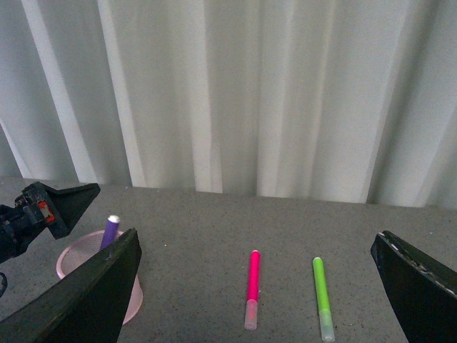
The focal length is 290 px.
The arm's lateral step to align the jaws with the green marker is 114 mm to the right.
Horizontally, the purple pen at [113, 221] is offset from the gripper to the left.
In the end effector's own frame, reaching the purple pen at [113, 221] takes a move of 150 mm to the left, 153 mm down and 196 mm forward.
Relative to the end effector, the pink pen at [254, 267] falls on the right.
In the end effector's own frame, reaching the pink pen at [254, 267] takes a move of 31 mm to the right, 275 mm down and 234 mm forward.
